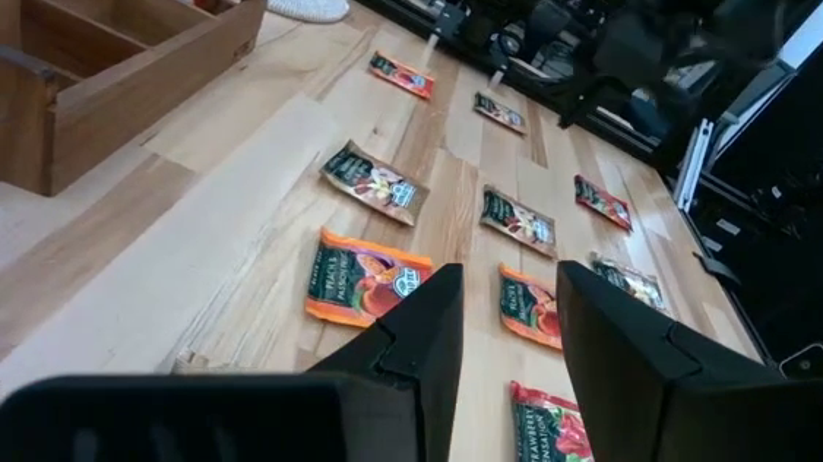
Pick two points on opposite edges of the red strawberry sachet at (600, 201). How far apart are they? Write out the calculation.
Real size ~ 8.0 cm
Endpoints: (574, 186), (631, 220)
Apparent size = sqrt((631 - 574)**2 + (220 - 186)**2) = 66 px
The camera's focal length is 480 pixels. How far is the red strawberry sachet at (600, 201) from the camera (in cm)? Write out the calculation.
Depth = focal length * real size / apparent size = 480 * 8.0 / 66 = 58.2 cm
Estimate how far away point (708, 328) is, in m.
0.452
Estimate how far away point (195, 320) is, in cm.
21.1
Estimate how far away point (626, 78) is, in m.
0.421
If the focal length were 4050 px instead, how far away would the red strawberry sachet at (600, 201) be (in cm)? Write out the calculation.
Depth = focal length * real size / apparent size = 4050 * 8.0 / 66 = 490.9 cm
